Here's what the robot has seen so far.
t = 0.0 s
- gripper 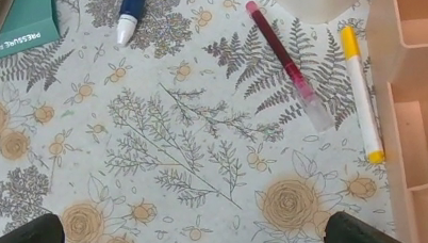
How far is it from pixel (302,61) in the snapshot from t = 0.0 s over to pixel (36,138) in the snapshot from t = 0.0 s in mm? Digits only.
248

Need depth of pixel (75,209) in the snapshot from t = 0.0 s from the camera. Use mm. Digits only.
380

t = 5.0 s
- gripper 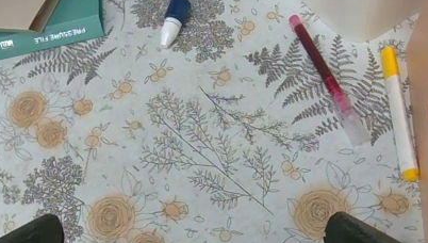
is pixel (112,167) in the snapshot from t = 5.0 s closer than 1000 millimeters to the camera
Yes.

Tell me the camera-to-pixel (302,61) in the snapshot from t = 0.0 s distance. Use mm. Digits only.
409

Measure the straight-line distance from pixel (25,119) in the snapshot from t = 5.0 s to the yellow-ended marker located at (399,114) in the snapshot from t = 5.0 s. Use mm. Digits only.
336

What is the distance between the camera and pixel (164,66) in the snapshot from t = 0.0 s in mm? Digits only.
428

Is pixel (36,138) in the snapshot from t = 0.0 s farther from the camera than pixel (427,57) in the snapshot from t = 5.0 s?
Yes.

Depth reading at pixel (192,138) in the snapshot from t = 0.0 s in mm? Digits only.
393

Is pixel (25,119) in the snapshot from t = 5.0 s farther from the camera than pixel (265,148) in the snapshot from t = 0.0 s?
Yes.

